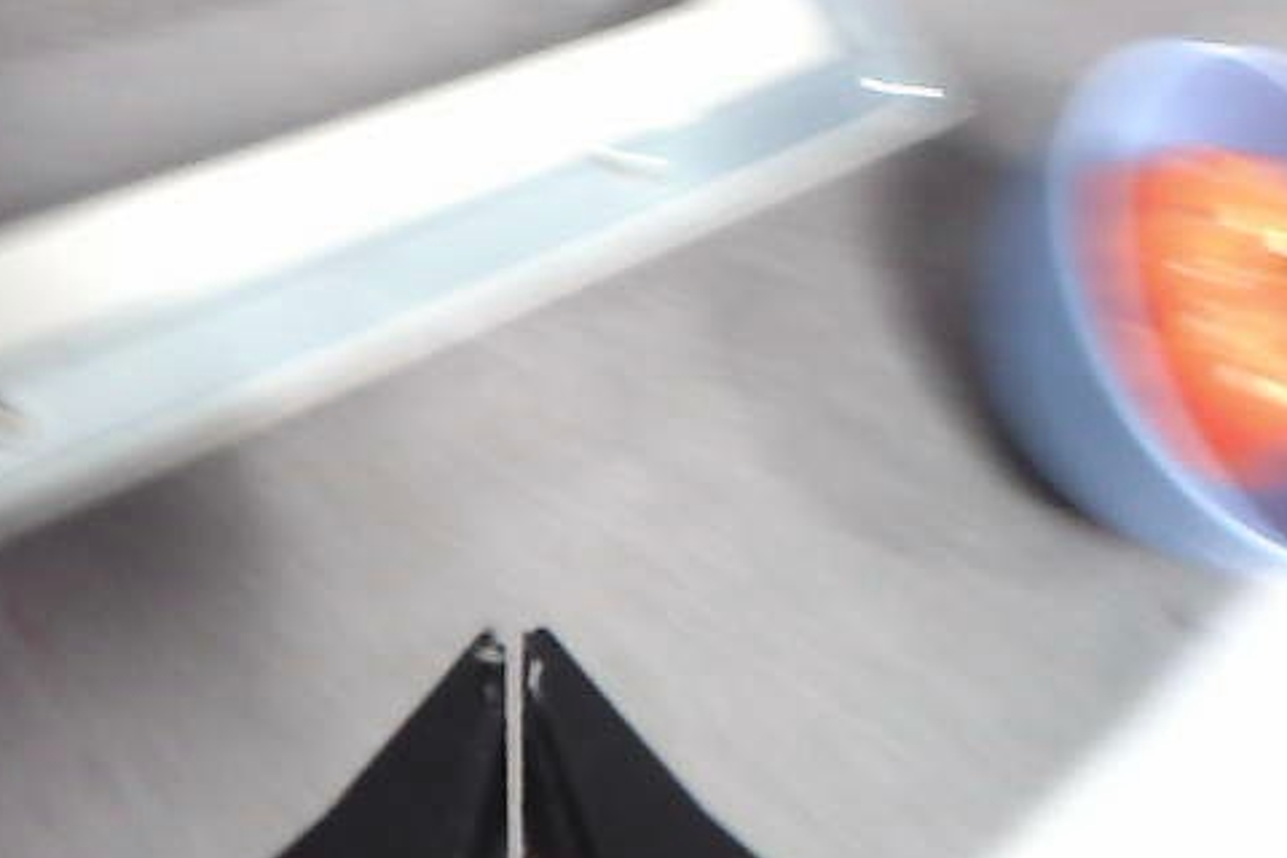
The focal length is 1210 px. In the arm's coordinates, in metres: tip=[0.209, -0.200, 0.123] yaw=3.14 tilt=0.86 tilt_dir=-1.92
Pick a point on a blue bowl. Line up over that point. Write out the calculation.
Blue bowl: pixel (1154, 95)
Going straight down, the gripper lands at: (305, 749)
Error right in the picture ≈ 0.202 m
Error up in the picture ≈ 0.167 m
Picture right, in the arm's axes = (cos(yaw), sin(yaw)) = (cos(3.14), sin(3.14)) = (-1.000, 0.002)
Picture up, in the arm's axes = (-sin(yaw), cos(yaw)) = (-0.002, -1.000)
Move = error right × picture right + error up × picture up = 0.202 × (-1.000, 0.002) + 0.167 × (-0.002, -1.000) = (-0.202, -0.167) m
Target = tip + move = (0.209, -0.200) + (-0.202, -0.167) = (0.007, -0.367) m
Distance to move = √((-0.202)² + (-0.167)²) = 0.262 m
Lined up before the move (within 0.02 m)? 0.262 ≥ 0.02, so no
